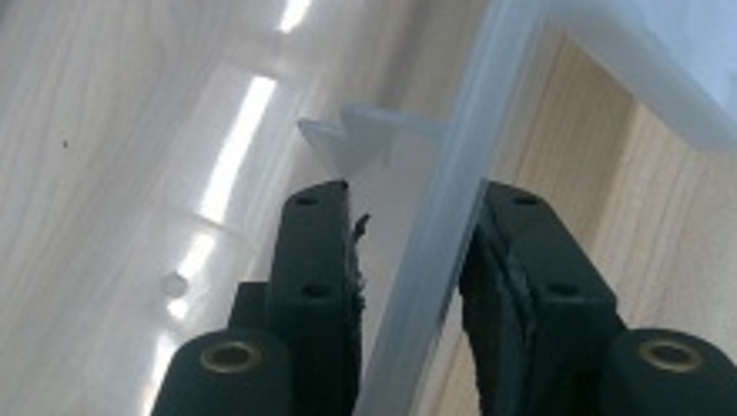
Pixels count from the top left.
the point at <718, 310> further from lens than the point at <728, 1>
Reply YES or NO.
YES
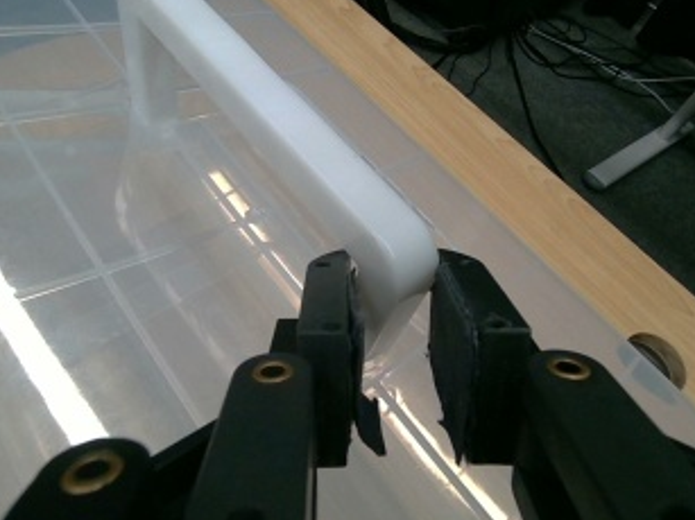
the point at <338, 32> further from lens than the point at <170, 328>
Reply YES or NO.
YES
